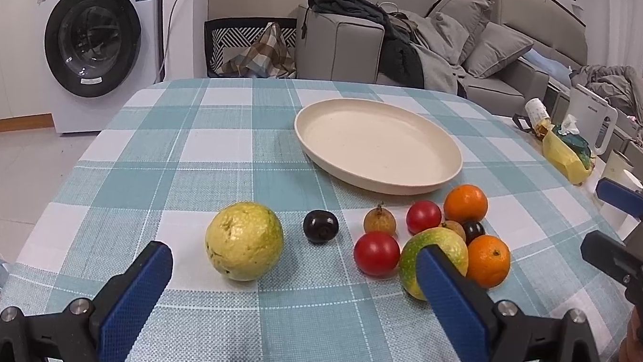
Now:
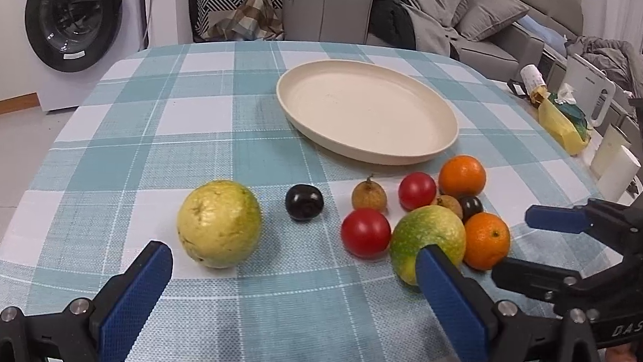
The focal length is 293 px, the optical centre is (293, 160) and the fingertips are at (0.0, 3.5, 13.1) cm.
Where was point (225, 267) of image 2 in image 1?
[249, 280]
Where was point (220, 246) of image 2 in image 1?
[247, 259]
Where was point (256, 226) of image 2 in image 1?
[279, 243]
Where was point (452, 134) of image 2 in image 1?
[456, 167]
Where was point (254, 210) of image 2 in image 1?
[278, 228]
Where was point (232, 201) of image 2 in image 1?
[258, 219]
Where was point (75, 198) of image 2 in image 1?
[100, 214]
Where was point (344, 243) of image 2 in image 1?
[357, 263]
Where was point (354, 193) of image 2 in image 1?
[366, 219]
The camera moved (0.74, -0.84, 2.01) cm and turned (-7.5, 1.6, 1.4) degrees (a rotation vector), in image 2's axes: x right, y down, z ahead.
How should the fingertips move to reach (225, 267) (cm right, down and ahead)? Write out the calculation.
In image 1: (249, 280)
Lens distortion: small
With the camera's turn undone = (249, 280) rotated by (7.5, -1.6, -1.4) degrees = (245, 239)
Disparity in y = 239 - 267 = -28 px
Pixels from centre = 239 - 160 = 79 px
Depth = (focal length × move down - pixels from centre × move ahead) / disparity = (293 × (-0.84) - 79 × 2.01) / (-28) = (-246.12 - 158.79) / (-28) = -404.91 / (-28) = 14.5 cm
Right of the camera ≈ -3.6 cm
Down from the camera ≈ 5.6 cm
Offset = (right, down, depth) - fingertips = (-3.6, 5.6, 14.5) - (0.0, 3.5, 13.1) = (-3.6, 2.1, 1.4) cm
Would the fingertips close on that exact spot? no
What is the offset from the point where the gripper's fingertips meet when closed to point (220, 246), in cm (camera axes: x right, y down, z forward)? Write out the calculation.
In image 1: (247, 259)
Lens distortion: small
With the camera's turn undone = (247, 259) rotated by (7.5, -1.6, -1.4) degrees = (242, 219)
Disparity in y = 219 - 246 = -27 px
Pixels from centre = 219 - 160 = 59 px
Depth = (focal length × move down - pixels from centre × move ahead) / disparity = (293 × (-0.84) - 59 × 2.01) / (-27) = (-246.12 - 118.59) / (-27) = -364.71 / (-27) = 13.5 cm
Right of the camera ≈ -3.5 cm
Down from the camera ≈ 4.2 cm
Offset = (right, down, depth) - fingertips = (-3.5, 4.2, 13.5) - (0.0, 3.5, 13.1) = (-3.5, 0.7, 0.4) cm
Would the fingertips close on that exact spot? maybe
